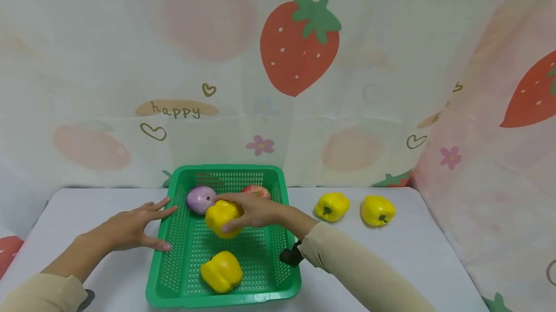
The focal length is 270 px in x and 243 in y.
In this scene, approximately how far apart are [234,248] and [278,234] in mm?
111

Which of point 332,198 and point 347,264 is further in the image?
point 332,198

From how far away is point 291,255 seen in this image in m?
0.452

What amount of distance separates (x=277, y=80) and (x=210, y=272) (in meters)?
0.429

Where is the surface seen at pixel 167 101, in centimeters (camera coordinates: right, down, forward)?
(-21.3, -11.5, 52.4)

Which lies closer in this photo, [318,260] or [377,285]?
[377,285]

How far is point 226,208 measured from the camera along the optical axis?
1.707ft

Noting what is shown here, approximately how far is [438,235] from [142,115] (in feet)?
2.560

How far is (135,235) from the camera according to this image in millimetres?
456

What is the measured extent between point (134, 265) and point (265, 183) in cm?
35.6

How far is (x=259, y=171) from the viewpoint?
0.701 metres

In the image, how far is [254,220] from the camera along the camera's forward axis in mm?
466

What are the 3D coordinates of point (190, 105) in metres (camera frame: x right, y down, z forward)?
(-0.171, -0.110, 0.535)

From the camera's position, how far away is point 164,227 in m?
0.537

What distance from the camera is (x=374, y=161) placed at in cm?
72.0

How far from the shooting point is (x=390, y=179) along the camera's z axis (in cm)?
78.2

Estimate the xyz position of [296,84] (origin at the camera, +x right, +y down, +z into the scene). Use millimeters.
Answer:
(35, -148, 515)

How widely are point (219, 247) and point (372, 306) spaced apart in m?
0.403

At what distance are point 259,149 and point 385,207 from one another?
0.357m

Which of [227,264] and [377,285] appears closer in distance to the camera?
[377,285]

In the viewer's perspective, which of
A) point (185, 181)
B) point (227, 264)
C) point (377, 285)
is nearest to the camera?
point (377, 285)

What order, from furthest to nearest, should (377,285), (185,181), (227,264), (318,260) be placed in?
(185,181)
(227,264)
(318,260)
(377,285)

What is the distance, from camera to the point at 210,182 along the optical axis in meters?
0.696
